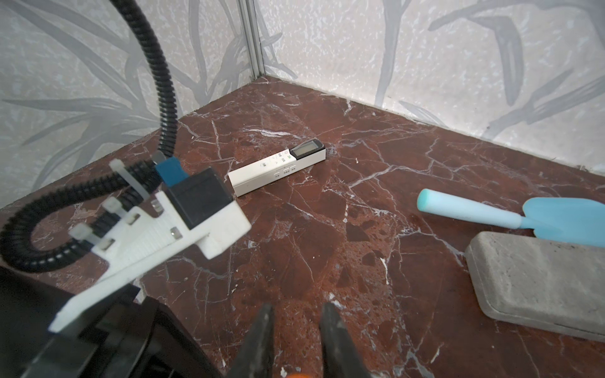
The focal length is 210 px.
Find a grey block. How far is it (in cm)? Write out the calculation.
Pixel: (538, 281)
Endpoints: (530, 326), (543, 239)
Size in the image = √((543 − 530)² + (326 − 239)²) = 88 px
Actual size ≈ 7.3 cm
Distance from the camera = focal length × actual size / size in the image = 210 × 7.3 / 88 = 17.4 cm
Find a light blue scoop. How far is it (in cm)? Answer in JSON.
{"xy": [545, 210], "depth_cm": 23.9}
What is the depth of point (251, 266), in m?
0.243
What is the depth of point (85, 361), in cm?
7.0
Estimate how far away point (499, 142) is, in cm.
36.4
